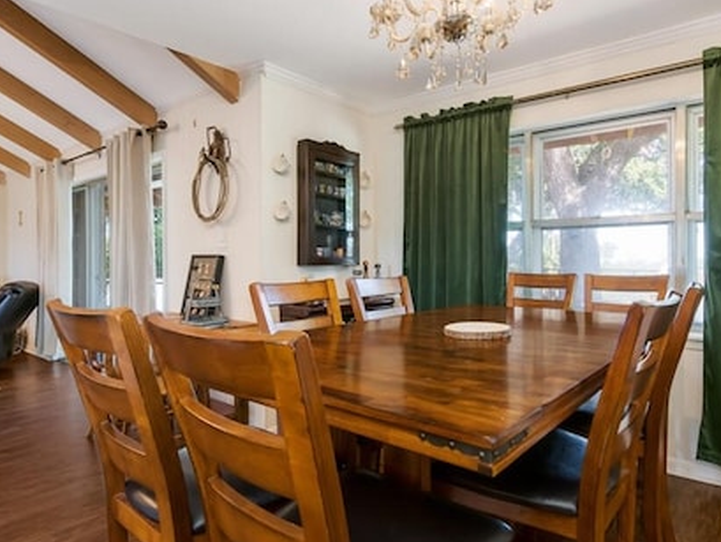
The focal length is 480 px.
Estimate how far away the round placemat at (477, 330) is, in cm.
163.5
